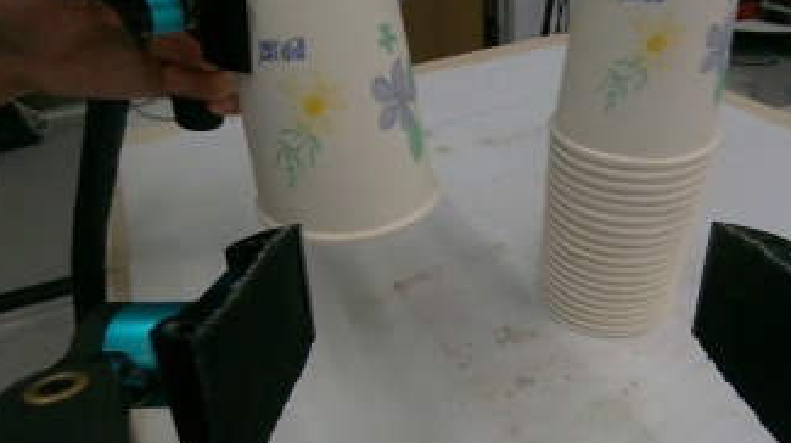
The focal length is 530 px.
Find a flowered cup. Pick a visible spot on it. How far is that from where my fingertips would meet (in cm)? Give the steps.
Where the fingertips would meet: at (503, 315), depth ≈ 11.2 cm
Flowered cup: at (346, 181), depth ≈ 16.7 cm
Forward = object depth − fingertip depth = 16.7 − 11.2 = 5.5 cm
Right of the fingertips ≈ -4.5 cm
Down from the fingertips ≈ -3.9 cm
Distance = √(forward² + right² + down²) = √(5.5² + (-4.5)² + (-3.9)²) = 8.1 cm
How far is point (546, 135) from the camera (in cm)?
45.1
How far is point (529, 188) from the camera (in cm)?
38.4
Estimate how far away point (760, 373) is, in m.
0.091
